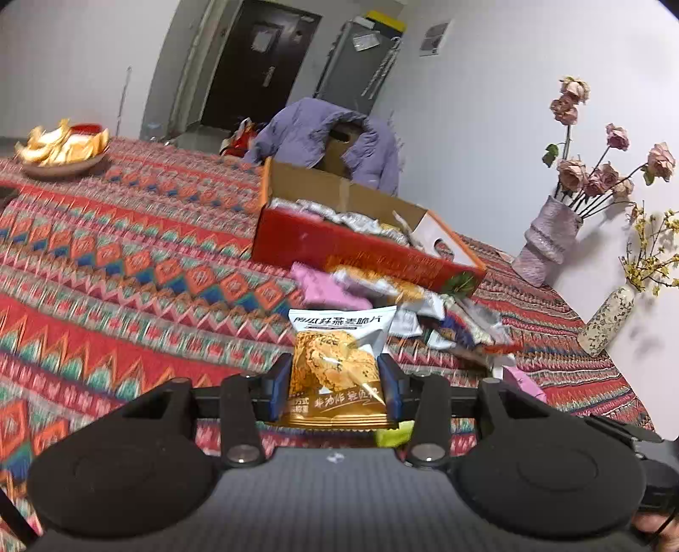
- If I'm looking through this camera, how far away is the red cardboard box at pixel column 356, row 251? Measure in cm.
- ~36.7 centimetres
- If I'm looking through this camera, how far away is the counter at pixel column 127, row 263? Measure in cm.
- ~26.7 centimetres
- If I'm looking through this camera, how far away is the spot at pixel column 381, row 108? Measure in cm.
- ~255.7 centimetres
- If I'm looking through this camera, how far away is the yellow snack packet at pixel column 337, row 369? Measure in cm.
- ~13.9 centimetres
- If I'm looking through this camera, how far away is the spot at pixel column 333, row 72? Measure in cm.
- ~251.2 centimetres
